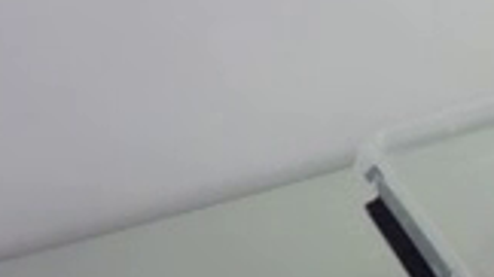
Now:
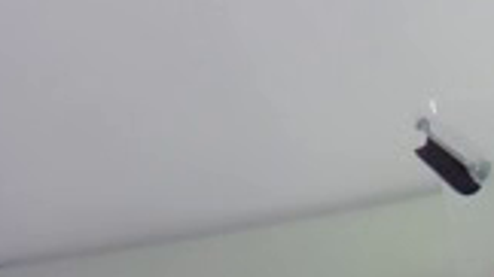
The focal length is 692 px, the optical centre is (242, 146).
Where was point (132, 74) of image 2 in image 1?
[27, 66]
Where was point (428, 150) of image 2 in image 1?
[380, 211]
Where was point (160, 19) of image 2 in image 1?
[51, 1]
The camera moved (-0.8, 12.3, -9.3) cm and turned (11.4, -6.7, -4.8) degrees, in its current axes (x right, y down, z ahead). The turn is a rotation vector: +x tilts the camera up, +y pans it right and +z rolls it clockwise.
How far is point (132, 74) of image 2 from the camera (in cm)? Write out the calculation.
Same point in image 1: (27, 66)
Lens distortion: too large to triangulate
Depth by eye ~ 78.0 cm
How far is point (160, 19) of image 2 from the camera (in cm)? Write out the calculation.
Same point in image 1: (51, 1)
Lens distortion: too large to triangulate
Depth by eye ~ 76.5 cm
